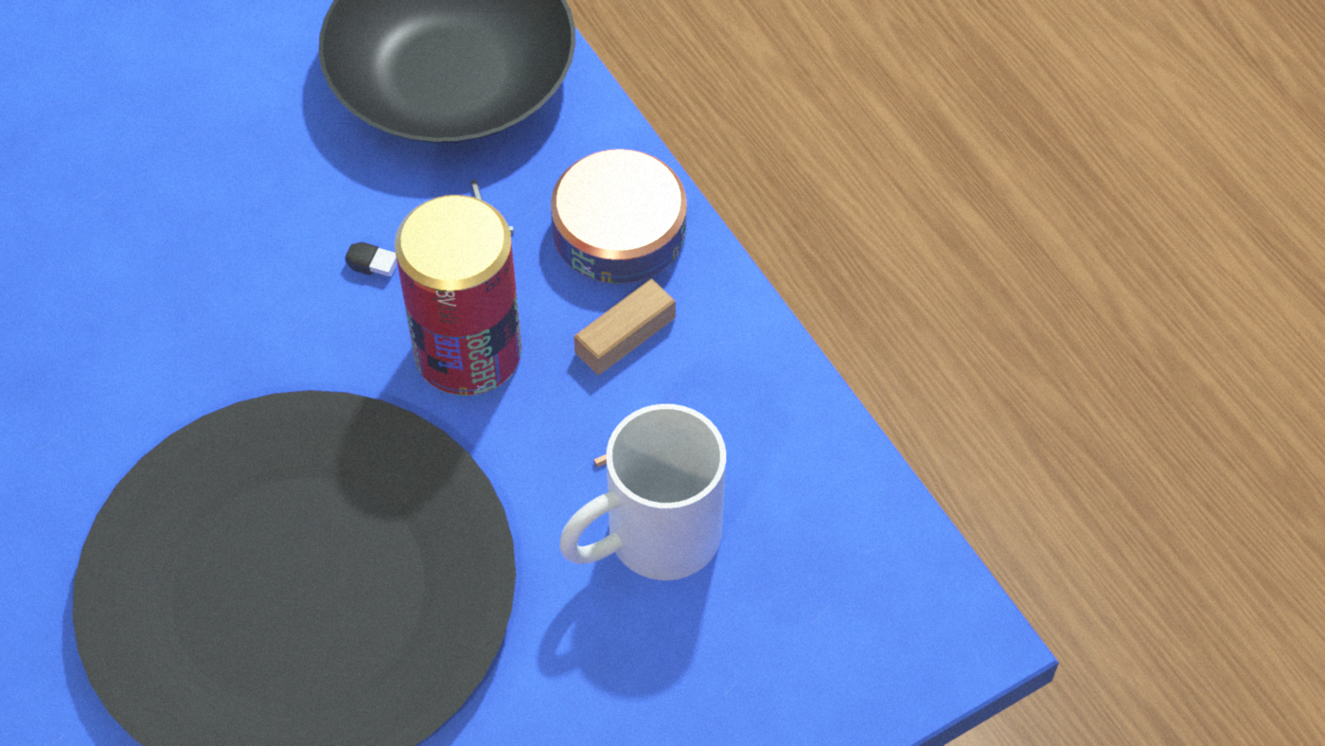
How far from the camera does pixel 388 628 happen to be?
4.004ft

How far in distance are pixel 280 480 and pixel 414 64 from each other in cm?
32.2

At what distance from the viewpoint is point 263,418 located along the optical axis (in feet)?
4.203

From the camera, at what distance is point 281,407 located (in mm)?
1284

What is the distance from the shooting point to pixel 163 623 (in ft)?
4.001

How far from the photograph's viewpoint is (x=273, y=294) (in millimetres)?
1345

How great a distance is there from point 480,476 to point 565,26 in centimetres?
33.4

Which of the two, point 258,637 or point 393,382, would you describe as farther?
point 393,382

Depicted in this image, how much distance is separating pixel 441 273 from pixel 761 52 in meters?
1.193

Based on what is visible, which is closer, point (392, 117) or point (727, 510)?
point (727, 510)

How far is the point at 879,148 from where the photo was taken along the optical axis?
2.270m

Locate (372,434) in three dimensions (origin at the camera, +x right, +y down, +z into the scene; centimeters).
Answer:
(-17.2, 3.6, 127.7)

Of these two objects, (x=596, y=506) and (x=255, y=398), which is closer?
(x=596, y=506)

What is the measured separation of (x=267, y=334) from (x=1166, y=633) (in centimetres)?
99.3

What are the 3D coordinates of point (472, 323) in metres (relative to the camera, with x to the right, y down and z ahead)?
(-0.109, -0.028, 1.236)

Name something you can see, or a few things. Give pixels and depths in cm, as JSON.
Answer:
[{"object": "bowl", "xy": [446, 62], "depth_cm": 143.8}, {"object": "plate", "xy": [294, 578], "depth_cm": 123.7}]

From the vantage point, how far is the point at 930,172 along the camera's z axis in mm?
2253

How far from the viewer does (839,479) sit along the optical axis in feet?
4.187
